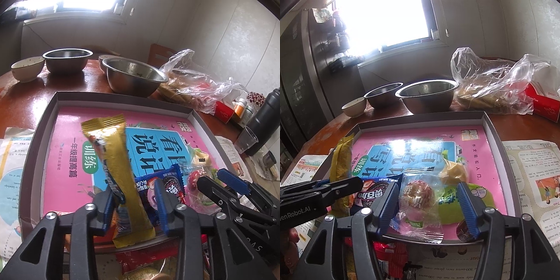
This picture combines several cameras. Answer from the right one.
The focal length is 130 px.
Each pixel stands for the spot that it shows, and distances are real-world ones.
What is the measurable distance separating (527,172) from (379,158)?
9.74 inches

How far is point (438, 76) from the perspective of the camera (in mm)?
1132

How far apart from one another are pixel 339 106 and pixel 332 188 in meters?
1.03

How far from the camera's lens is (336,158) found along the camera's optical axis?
142 mm

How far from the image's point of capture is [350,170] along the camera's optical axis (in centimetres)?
15.3

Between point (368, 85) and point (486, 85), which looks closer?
point (486, 85)

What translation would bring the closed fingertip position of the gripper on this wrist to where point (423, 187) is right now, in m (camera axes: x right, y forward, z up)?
(-0.007, -0.004, 0.001)

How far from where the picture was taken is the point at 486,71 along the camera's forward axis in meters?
0.28

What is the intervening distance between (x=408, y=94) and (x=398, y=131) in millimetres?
154

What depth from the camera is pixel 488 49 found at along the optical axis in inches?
36.04

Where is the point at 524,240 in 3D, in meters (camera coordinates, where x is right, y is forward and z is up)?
(0.053, 0.036, -0.050)

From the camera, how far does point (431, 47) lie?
100.5 centimetres

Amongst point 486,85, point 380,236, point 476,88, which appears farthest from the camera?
point 476,88

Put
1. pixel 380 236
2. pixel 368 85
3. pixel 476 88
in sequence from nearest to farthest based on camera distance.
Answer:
1. pixel 380 236
2. pixel 476 88
3. pixel 368 85

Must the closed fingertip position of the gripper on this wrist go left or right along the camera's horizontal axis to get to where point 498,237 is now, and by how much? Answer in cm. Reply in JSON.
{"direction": "right", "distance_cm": 2.9}

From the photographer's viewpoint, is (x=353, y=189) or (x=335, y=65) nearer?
(x=353, y=189)

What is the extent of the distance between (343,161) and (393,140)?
12.9 centimetres

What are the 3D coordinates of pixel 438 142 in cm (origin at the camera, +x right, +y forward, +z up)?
(3.3, 23.3, -0.4)

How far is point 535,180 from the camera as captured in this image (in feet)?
0.42

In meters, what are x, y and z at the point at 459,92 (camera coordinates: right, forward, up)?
(0.105, 0.336, 0.134)

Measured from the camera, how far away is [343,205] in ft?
0.41

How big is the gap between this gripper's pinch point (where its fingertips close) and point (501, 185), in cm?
9.1

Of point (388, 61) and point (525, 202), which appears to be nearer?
point (525, 202)

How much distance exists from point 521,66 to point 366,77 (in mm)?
1374

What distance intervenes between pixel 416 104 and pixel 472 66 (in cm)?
18.0

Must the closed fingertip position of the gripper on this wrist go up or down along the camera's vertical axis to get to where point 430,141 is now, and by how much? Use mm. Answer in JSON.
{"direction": "up", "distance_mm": 44}

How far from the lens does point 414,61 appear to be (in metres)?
1.10
